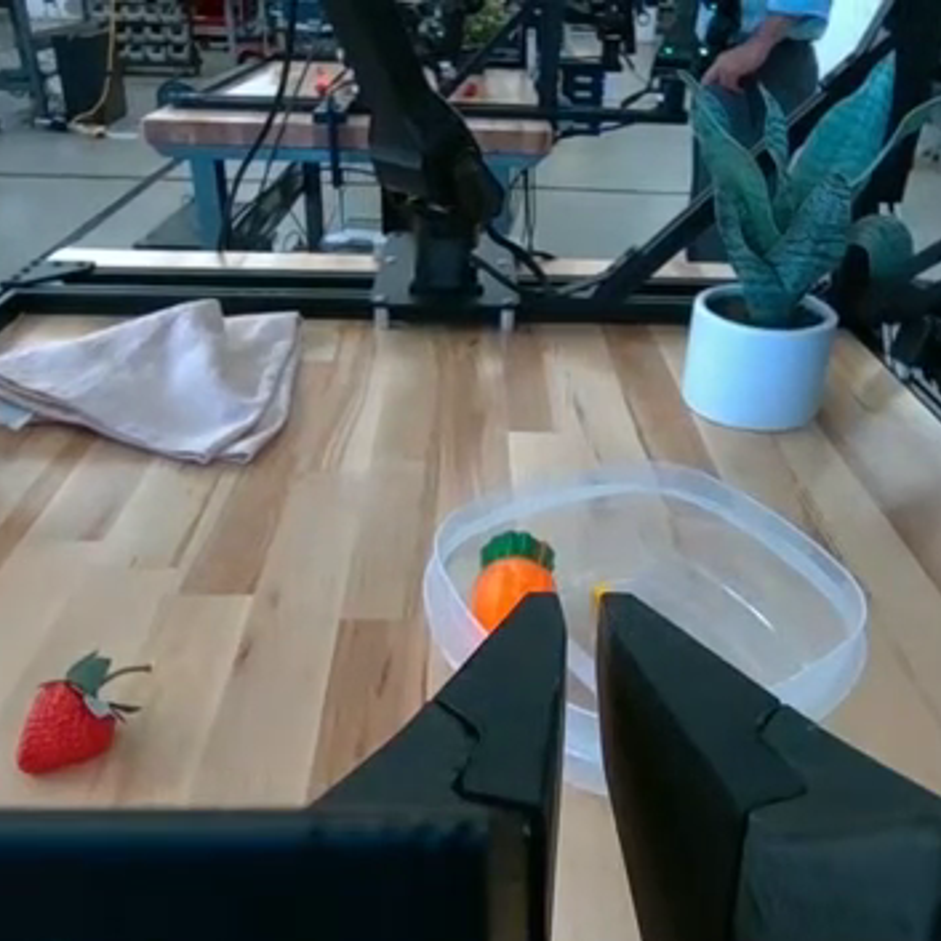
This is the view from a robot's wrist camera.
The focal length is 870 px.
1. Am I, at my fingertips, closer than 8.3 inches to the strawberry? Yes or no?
No
